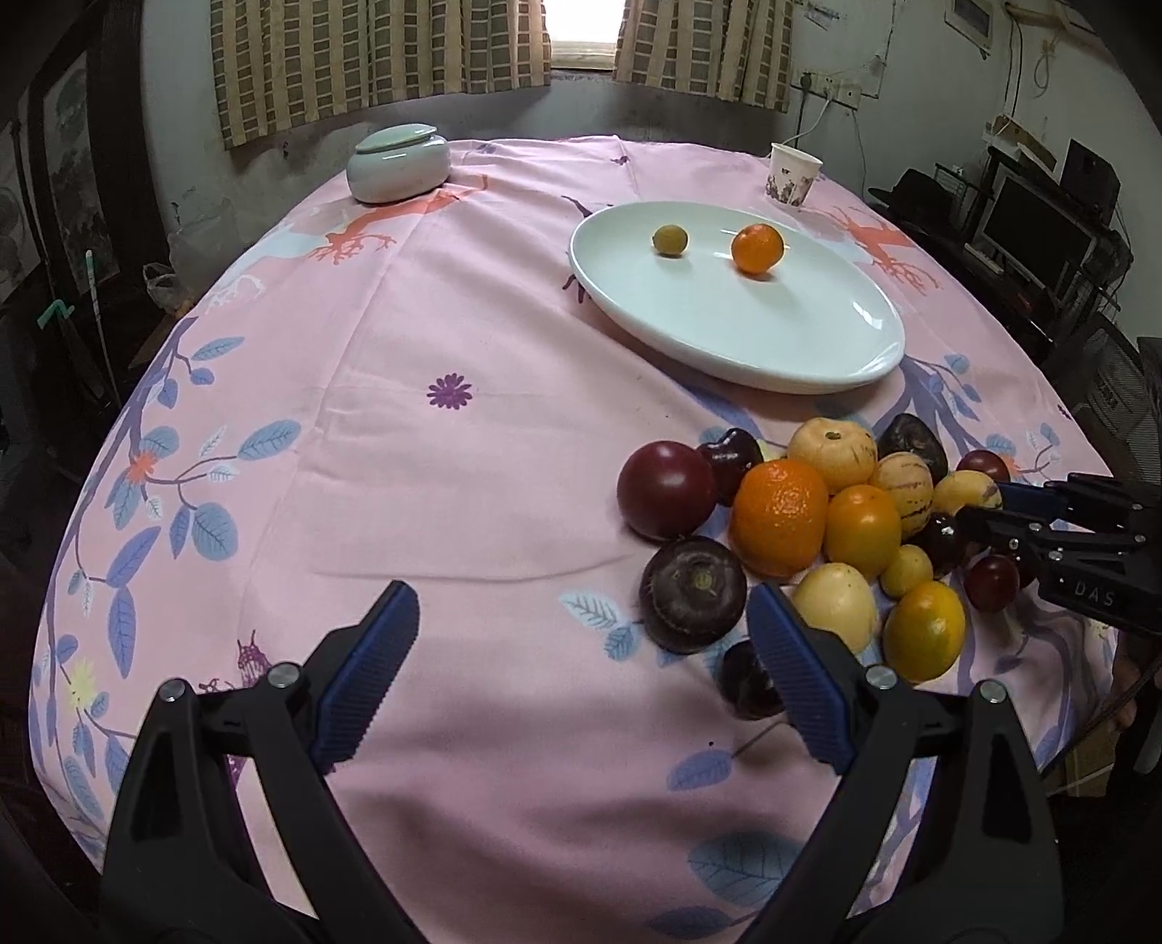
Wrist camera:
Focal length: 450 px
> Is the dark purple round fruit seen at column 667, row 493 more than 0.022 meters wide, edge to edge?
Yes.
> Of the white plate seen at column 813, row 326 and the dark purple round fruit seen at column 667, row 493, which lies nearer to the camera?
It looks like the dark purple round fruit is nearer.
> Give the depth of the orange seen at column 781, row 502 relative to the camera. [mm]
That's 155 millimeters.
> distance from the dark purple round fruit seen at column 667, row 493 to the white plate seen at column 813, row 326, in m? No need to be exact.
The distance is about 0.22 meters.
